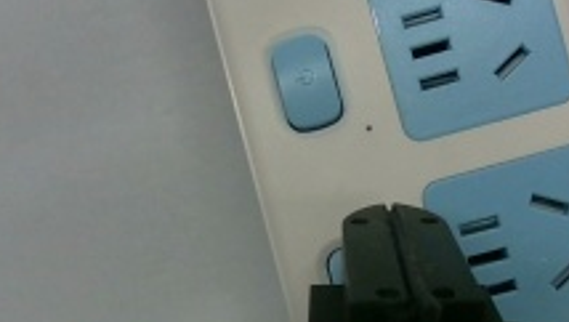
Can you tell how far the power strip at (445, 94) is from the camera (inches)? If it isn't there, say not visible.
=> about 4.4 inches
